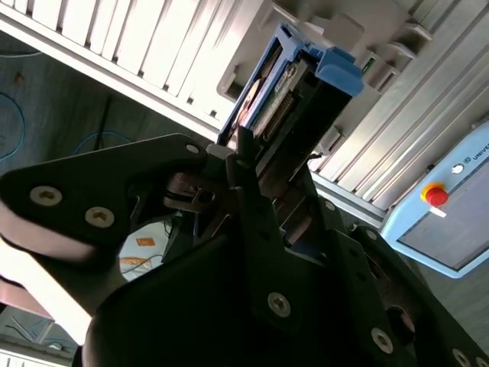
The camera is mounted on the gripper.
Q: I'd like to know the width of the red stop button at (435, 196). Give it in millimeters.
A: 38 millimeters
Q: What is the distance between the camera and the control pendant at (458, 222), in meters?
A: 0.518 meters
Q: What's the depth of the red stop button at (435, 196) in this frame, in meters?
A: 0.461 meters
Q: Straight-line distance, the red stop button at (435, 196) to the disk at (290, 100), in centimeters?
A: 43.0 centimeters
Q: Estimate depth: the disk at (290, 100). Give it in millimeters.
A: 136 millimeters
